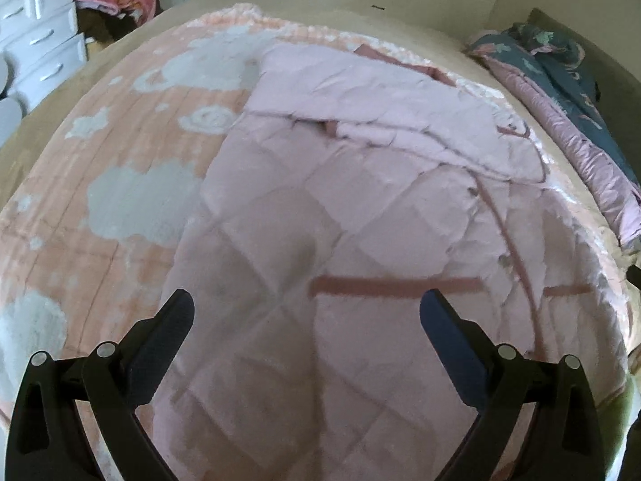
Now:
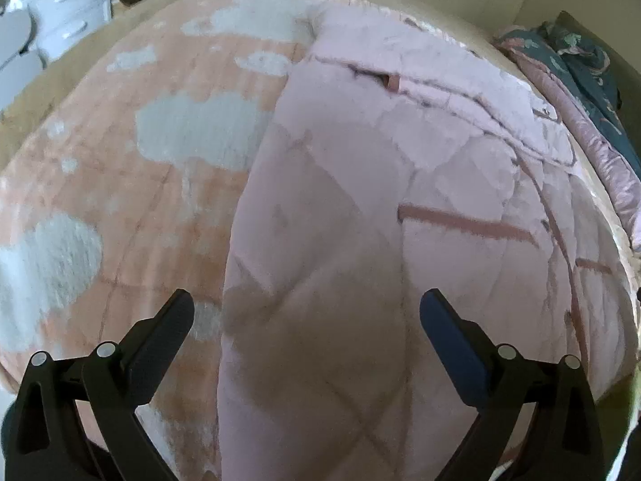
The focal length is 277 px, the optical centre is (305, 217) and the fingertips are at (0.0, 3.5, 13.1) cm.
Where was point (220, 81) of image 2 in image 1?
[161, 147]
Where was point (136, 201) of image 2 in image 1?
[90, 279]
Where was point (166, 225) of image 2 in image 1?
[113, 301]
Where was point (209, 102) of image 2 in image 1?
[150, 172]
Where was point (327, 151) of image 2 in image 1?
[243, 228]
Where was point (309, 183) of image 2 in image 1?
[222, 266]
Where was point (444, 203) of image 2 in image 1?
[368, 267]
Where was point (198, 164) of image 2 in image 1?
[139, 241]
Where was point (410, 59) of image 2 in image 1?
[348, 101]
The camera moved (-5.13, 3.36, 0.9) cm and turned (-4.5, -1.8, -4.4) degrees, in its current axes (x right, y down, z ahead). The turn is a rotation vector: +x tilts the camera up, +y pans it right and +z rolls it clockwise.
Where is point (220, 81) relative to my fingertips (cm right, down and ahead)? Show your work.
In image 1: (161, 147)
Lens distortion: too large to triangulate
Depth by eye ≈ 25.2 cm
Right of the camera ≈ -8.8 cm
Down from the camera ≈ -14.0 cm
Offset = (right, down, depth) - fingertips = (-8.8, -14.0, 25.2) - (0.0, 3.5, 13.1) = (-8.8, -17.5, 12.1) cm
Is that point where the fingertips would close? no
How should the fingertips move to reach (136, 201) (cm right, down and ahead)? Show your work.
In image 1: (90, 279)
Lens distortion: too large to triangulate
Depth by eye ≈ 16.3 cm
Right of the camera ≈ -11.5 cm
Down from the camera ≈ -1.1 cm
Offset = (right, down, depth) - fingertips = (-11.5, -1.1, 16.3) - (0.0, 3.5, 13.1) = (-11.5, -4.6, 3.2) cm
Is that point where the fingertips would close? no
